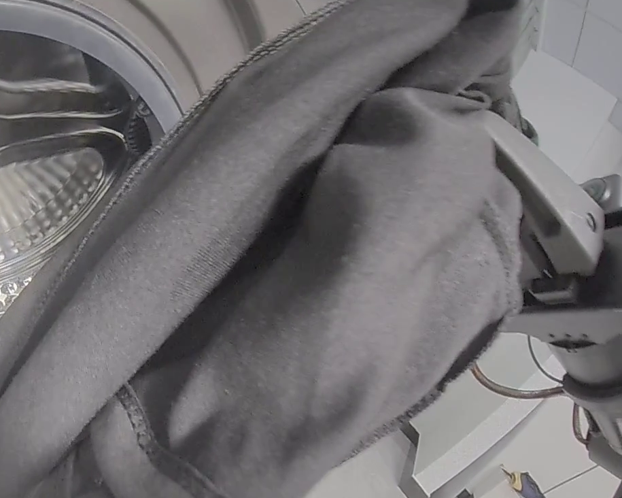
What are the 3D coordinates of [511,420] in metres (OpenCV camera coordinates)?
(0.984, 0.716, 1.508)

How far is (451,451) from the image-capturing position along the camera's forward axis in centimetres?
155.7

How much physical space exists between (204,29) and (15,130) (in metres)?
0.32

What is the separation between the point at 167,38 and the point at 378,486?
1.69 metres

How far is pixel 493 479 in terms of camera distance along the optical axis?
203.8 centimetres

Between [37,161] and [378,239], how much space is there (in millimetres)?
498

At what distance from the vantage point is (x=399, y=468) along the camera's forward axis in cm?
175.8

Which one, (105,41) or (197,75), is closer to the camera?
(105,41)

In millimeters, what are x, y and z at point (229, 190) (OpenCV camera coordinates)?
(-16, -13, 74)

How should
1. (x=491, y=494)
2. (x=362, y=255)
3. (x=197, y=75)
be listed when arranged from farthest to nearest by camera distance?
(x=491, y=494), (x=197, y=75), (x=362, y=255)

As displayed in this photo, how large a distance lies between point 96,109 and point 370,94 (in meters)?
0.48

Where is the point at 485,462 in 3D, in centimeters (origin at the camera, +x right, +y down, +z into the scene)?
(91.5, 94.6, 152.4)

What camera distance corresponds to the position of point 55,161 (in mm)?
413

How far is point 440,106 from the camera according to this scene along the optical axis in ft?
0.32

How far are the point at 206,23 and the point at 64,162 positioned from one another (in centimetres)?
36.2

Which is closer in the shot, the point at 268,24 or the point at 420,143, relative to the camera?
the point at 420,143

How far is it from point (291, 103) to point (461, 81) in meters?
0.05

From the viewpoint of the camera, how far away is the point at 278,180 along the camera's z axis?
8.0 centimetres

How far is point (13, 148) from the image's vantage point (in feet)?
1.14

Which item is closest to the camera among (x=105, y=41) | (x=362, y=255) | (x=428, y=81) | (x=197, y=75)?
(x=362, y=255)

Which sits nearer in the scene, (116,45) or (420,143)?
(420,143)

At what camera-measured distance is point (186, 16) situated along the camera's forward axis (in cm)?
18.8

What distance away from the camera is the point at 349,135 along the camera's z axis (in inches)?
3.58
